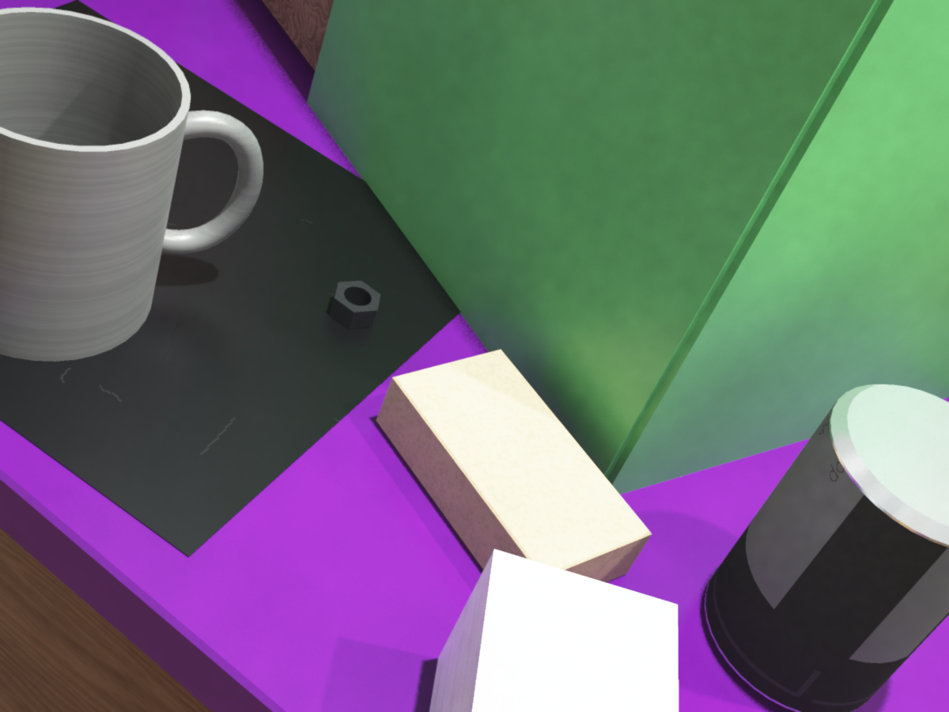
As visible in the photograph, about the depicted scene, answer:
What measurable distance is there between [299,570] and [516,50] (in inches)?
8.91

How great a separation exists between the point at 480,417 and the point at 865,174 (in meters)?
0.169

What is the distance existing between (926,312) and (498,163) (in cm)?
20.0

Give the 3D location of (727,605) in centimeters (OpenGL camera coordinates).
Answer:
(9.5, -9.3, -47.8)

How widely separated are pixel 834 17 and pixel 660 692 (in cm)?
21.2

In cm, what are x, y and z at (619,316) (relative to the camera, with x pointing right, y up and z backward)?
(5.6, 1.5, -49.6)

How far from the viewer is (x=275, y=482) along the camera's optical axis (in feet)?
1.575

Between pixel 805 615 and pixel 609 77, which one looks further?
pixel 609 77

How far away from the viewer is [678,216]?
1.511 ft

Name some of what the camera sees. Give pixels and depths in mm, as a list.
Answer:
- box (508,469): 485 mm
- mug (94,197): 440 mm

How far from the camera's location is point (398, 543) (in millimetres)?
477

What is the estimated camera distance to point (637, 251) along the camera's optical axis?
18.96 inches

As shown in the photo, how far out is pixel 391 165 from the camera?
0.614 m

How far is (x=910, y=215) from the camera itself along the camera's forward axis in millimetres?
486

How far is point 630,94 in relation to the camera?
47.1cm

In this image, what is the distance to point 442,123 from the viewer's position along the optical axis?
0.573m

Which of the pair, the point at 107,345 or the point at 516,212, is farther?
the point at 516,212

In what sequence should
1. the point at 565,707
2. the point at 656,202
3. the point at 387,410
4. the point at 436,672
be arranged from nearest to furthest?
the point at 565,707
the point at 436,672
the point at 656,202
the point at 387,410
